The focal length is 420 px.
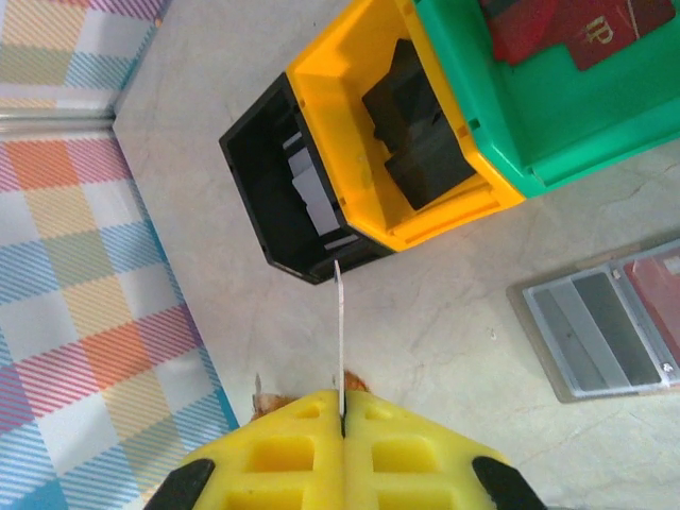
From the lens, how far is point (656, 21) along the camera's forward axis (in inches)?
9.74

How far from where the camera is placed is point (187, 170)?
0.632m

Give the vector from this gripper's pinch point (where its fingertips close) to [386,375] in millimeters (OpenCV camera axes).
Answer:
(56, 98, 373)

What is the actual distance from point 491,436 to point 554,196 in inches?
9.22

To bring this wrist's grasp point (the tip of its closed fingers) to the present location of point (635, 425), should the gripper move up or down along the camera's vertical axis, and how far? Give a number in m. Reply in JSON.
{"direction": "down", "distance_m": 0.093}

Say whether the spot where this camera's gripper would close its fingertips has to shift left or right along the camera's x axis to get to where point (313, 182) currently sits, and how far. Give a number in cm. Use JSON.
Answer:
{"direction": "left", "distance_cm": 2.4}

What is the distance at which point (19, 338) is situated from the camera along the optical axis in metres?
0.609

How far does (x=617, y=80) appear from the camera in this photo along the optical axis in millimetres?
265

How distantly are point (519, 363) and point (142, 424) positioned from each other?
60.0 cm

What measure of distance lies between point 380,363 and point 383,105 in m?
0.272

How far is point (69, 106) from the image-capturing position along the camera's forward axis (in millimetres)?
727

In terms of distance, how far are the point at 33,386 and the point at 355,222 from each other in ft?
1.860

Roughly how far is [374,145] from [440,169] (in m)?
0.066

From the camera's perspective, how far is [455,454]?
6.3 cm

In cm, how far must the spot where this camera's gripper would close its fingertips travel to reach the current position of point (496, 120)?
23.8

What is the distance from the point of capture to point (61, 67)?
63.2cm

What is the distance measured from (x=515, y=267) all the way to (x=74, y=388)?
64.9 cm

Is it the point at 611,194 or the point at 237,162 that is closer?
the point at 611,194

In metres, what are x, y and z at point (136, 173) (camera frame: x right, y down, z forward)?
(-0.355, -0.148, 0.743)

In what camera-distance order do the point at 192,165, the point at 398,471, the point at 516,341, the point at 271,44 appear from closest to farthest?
1. the point at 398,471
2. the point at 516,341
3. the point at 271,44
4. the point at 192,165

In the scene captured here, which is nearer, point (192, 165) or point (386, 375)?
point (386, 375)

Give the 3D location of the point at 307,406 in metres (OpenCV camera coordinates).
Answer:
(-0.005, 0.029, 0.081)

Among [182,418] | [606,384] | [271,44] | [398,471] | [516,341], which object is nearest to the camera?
[398,471]

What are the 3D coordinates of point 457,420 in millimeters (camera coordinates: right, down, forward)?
(123, 164, 417)

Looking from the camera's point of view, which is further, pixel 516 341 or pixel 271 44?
pixel 271 44

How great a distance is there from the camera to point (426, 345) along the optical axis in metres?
0.420

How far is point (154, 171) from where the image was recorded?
69.8 centimetres
